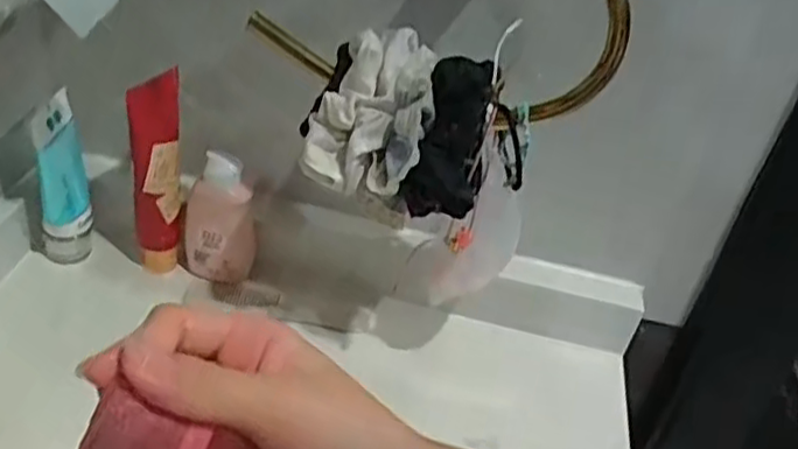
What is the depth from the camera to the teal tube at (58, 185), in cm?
59.7
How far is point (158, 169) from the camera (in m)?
0.57
